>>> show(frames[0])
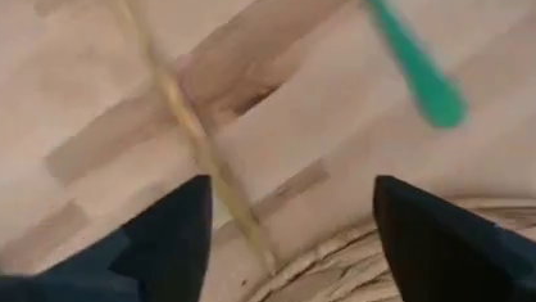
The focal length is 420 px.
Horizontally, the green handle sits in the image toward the right.
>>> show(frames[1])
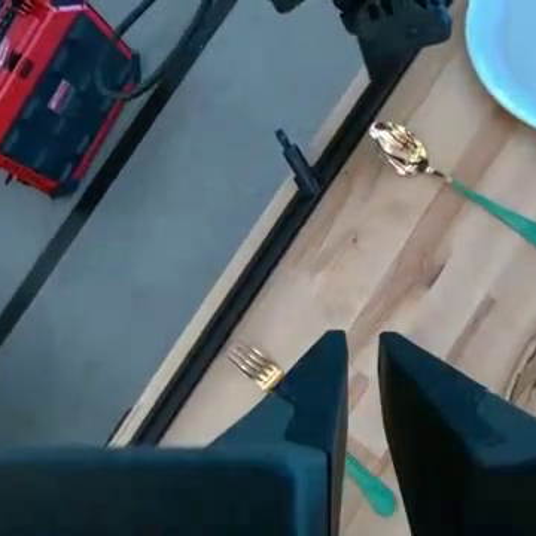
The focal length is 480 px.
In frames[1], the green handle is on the right.
